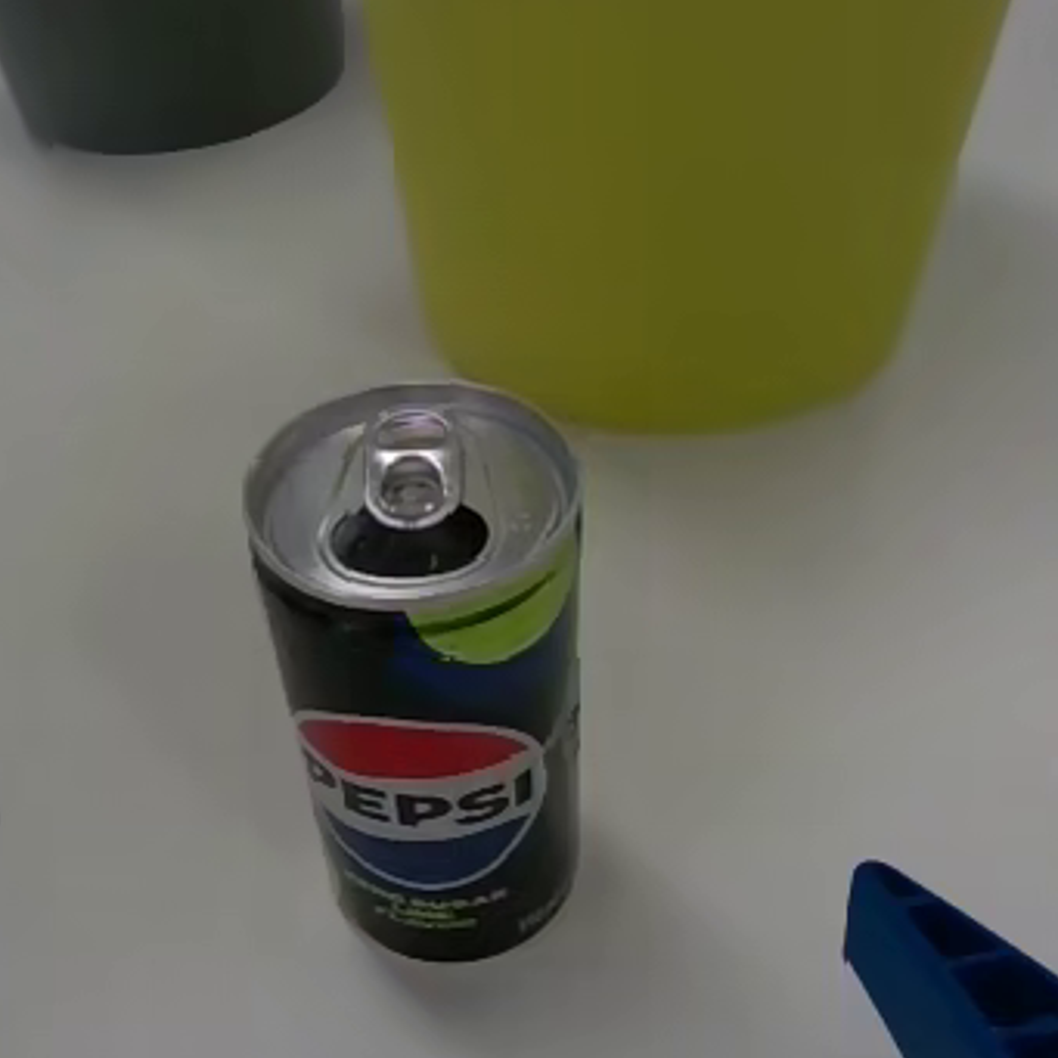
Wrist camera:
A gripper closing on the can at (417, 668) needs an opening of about 48 millimetres.
